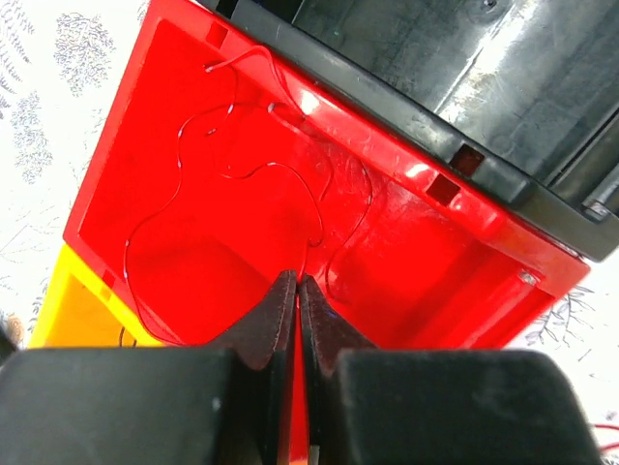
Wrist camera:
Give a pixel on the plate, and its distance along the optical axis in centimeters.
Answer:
I can't find the plate in this picture.
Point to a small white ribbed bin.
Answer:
There isn't a small white ribbed bin in this view.
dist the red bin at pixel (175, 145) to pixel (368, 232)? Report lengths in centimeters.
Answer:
Measured point to point, the red bin at pixel (175, 145) and pixel (368, 232) are 10.3 cm apart.
